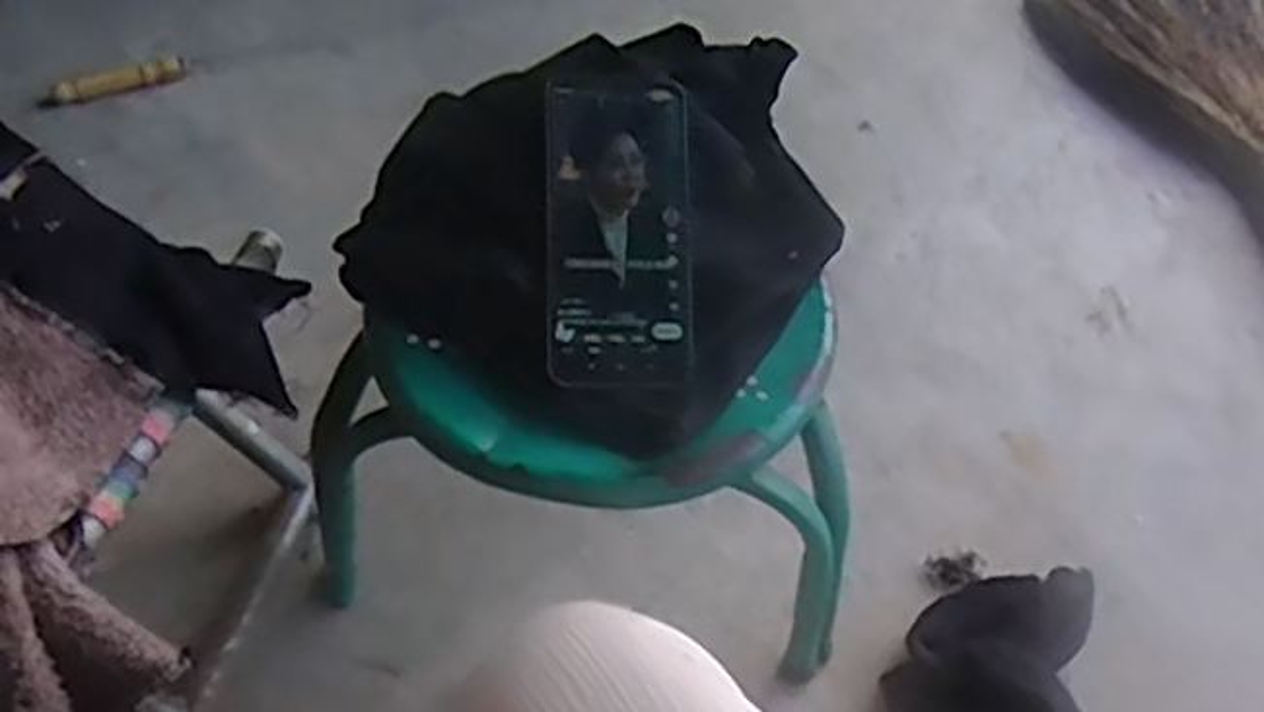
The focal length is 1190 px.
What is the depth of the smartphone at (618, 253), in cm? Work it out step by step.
Edge pixels: (613, 85), (620, 386)
True size parallel to the image plane ~ 16.2 cm
Size in the image = sqrt((620 - 613)**2 + (386 - 85)**2) = 301 px
Depth = focal length * true size / size in the image = 1190 * 16.2 / 301 = 64.0 cm
